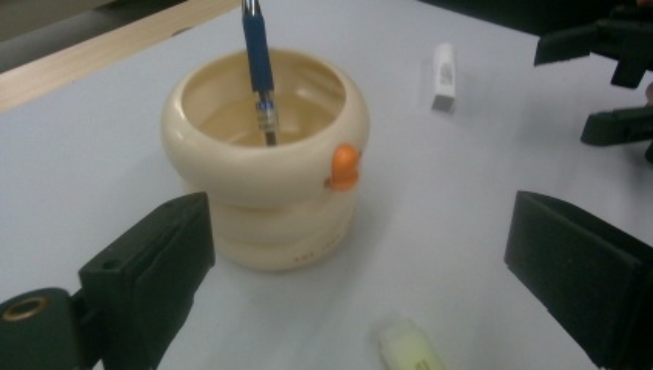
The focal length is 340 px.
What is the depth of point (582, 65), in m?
0.389
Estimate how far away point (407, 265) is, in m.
0.216
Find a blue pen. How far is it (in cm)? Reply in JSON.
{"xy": [253, 17], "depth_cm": 16.7}
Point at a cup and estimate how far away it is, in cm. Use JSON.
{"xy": [282, 188], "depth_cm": 14.0}
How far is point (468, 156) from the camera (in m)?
0.282
